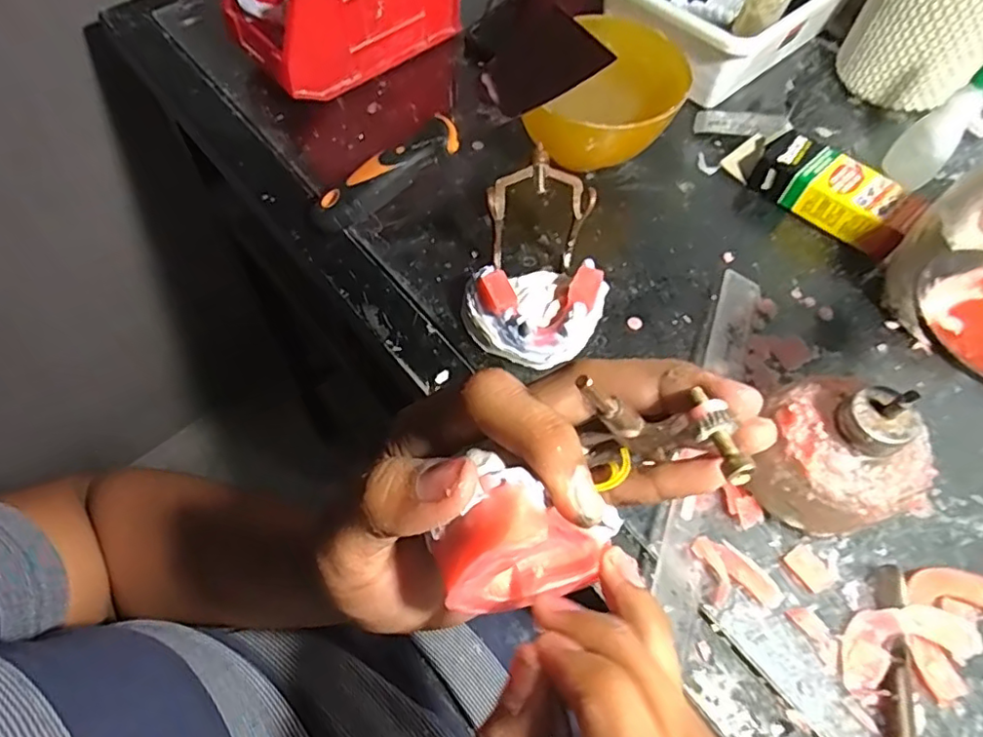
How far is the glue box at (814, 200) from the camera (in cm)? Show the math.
Edges: (744, 140), (905, 235)
Actual size ≈ 12.6 cm
Size in the image = √((905 - 744)² + (235 - 140)²) = 187 px
Focal length ≈ 590 px
Depth = focal length · actual size / size in the image = 590 · 12.6 / 187 = 39.8 cm
